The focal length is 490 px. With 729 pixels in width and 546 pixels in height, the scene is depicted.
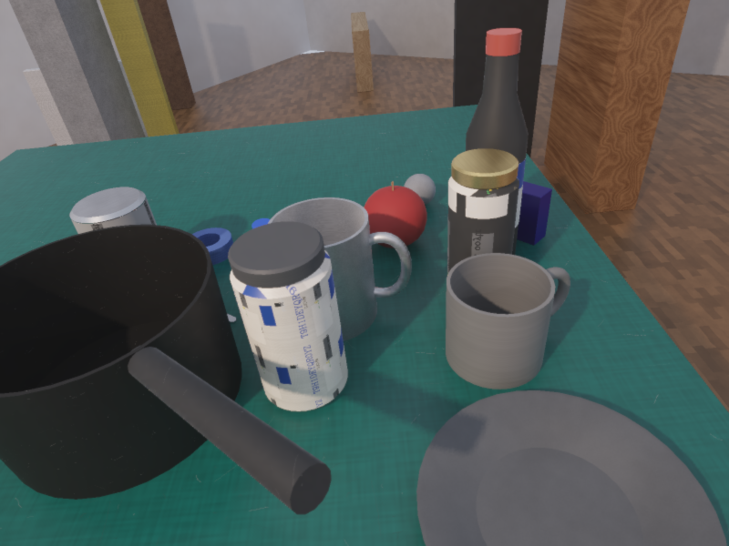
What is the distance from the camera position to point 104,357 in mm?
471

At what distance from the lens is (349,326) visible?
1.504 feet

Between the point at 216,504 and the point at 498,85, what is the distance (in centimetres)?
41.5

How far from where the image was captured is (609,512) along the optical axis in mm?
312

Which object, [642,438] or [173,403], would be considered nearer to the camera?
[173,403]

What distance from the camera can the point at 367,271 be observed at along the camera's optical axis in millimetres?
448

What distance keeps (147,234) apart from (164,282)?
0.05m

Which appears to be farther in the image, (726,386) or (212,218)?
(726,386)

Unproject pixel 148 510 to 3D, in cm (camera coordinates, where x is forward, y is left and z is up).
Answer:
(34.5, 15.1, -16.7)

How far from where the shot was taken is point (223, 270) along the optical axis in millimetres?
581

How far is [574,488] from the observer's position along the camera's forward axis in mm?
327

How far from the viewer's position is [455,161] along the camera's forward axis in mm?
427

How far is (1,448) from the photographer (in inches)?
12.83

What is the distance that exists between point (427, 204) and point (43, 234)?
54.4 cm

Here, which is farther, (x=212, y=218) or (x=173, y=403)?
(x=212, y=218)

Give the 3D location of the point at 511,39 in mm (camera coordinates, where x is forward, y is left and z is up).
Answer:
(424, -127, 202)

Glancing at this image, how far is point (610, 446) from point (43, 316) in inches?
18.93
